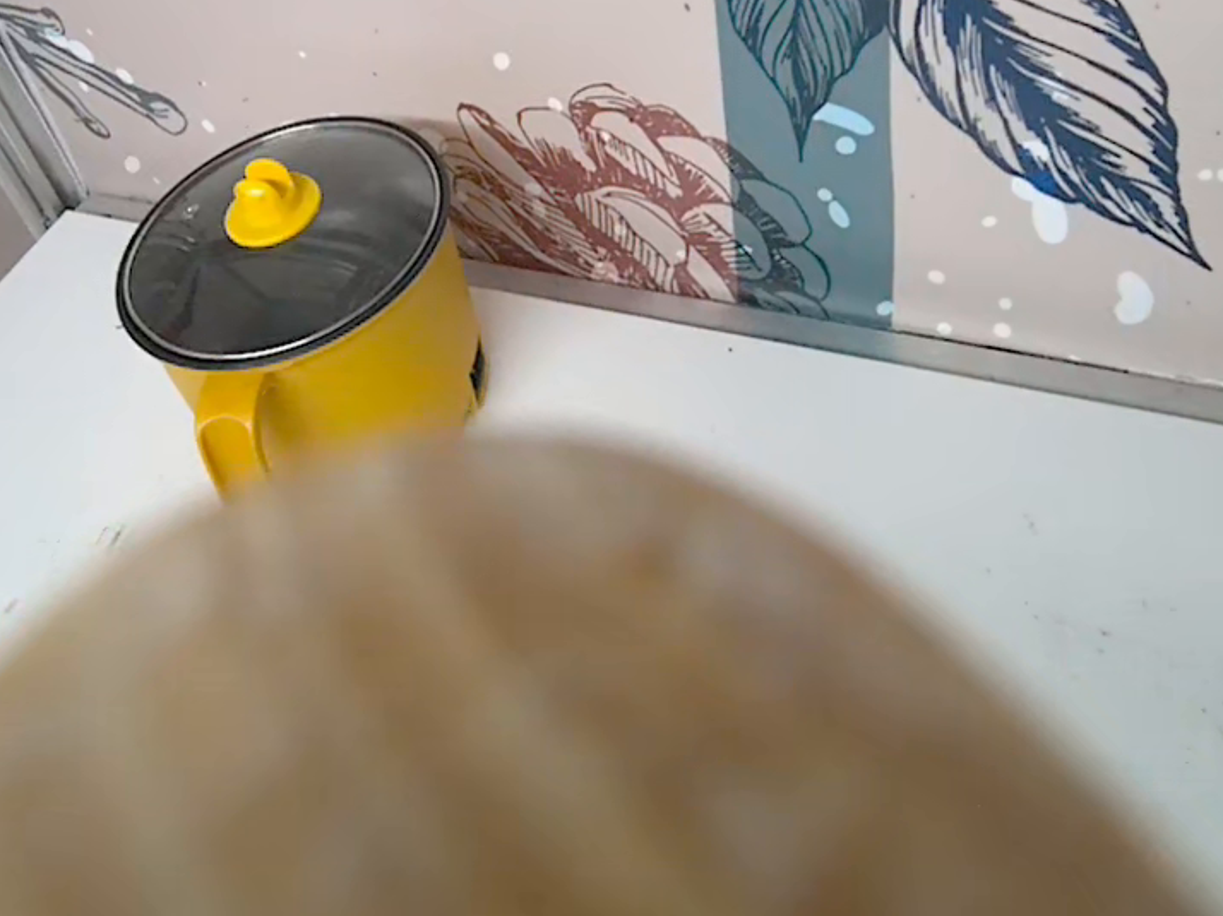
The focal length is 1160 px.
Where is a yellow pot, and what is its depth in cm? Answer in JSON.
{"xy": [297, 298], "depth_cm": 54.1}
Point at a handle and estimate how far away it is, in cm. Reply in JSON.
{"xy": [238, 392], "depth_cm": 51.7}
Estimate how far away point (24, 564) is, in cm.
63.7
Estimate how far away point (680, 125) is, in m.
0.620
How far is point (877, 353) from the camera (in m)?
0.611
